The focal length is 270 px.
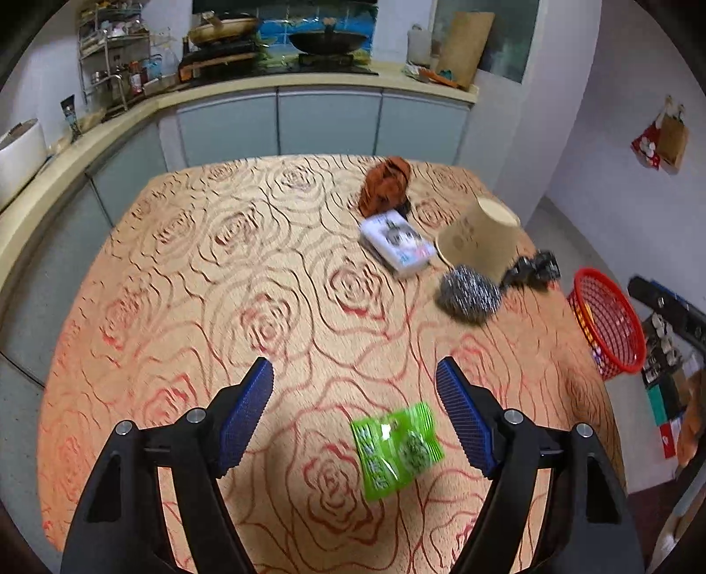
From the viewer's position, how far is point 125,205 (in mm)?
515

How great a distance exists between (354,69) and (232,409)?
115.5 cm

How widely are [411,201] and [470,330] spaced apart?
21.3 centimetres

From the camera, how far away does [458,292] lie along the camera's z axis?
0.23 meters

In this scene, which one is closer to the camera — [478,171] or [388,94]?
[388,94]

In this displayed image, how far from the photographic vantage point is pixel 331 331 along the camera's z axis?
0.758 ft

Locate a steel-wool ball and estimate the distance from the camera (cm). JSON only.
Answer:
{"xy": [470, 296], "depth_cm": 22.6}

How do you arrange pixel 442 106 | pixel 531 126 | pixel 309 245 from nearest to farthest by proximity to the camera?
pixel 309 245 → pixel 531 126 → pixel 442 106

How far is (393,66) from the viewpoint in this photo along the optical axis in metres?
1.06

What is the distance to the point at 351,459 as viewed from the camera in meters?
0.17

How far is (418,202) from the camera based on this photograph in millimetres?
370

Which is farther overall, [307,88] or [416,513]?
[307,88]

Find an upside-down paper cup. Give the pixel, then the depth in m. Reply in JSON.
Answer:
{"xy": [478, 243], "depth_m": 0.245}

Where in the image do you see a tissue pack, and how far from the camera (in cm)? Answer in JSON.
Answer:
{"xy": [397, 243], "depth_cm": 26.6}

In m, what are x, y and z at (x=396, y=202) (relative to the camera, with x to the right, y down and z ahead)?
(0.048, -0.100, 0.287)

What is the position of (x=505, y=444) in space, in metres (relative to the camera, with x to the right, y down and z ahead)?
(0.046, 0.045, 0.062)

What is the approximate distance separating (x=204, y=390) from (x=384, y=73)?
119.9 cm

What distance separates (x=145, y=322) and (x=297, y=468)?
0.658 feet

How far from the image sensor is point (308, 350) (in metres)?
0.22

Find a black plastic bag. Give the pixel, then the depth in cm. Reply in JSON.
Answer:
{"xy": [534, 269], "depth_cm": 25.9}

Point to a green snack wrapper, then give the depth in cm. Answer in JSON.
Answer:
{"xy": [397, 446], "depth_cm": 16.0}

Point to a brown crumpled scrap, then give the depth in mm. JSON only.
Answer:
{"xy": [386, 186], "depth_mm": 272}

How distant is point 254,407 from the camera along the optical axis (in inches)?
3.62
